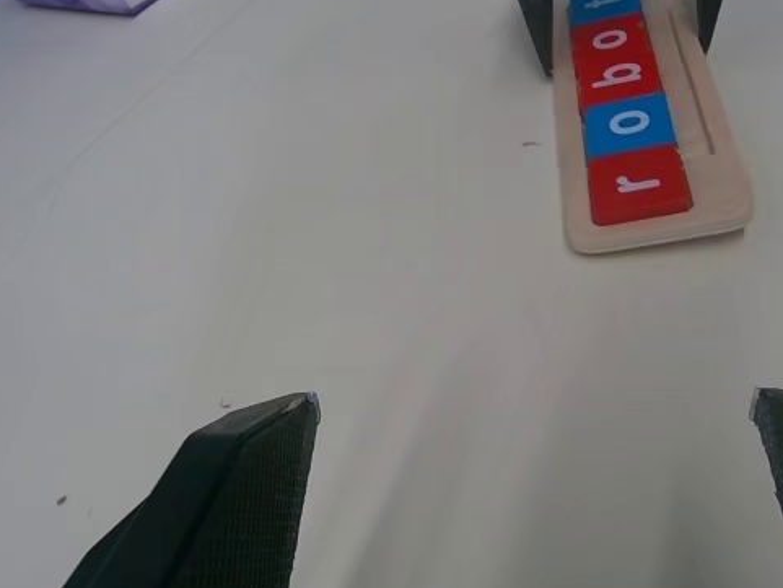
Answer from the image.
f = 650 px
Input: Depth of the red tile at <622, 77> from the viewer?
Output: 245 millimetres
Input: The red block at <634, 186> width?
Output: 32 millimetres
Input: What distance is there between the blue tile at <637, 122> and the red block at <634, 186>?
Output: 31 millimetres
